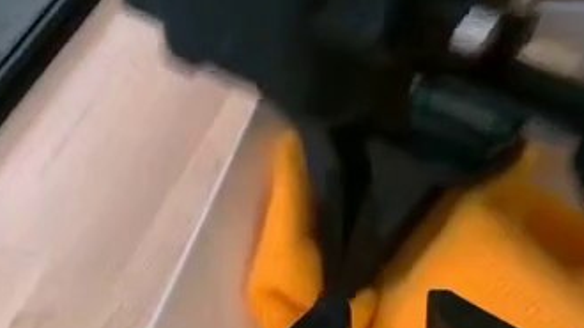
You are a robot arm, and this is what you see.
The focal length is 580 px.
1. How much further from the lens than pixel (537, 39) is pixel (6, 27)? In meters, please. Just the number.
2.147
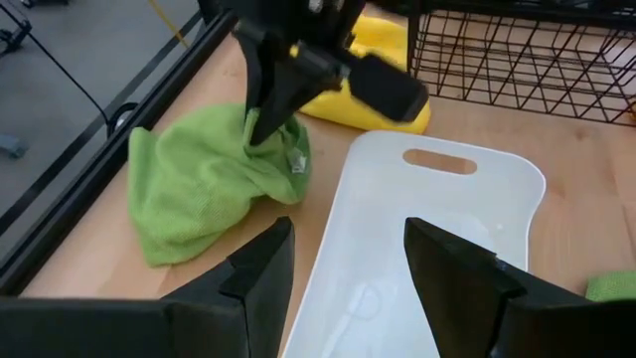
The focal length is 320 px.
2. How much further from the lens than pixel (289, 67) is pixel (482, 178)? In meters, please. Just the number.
0.042
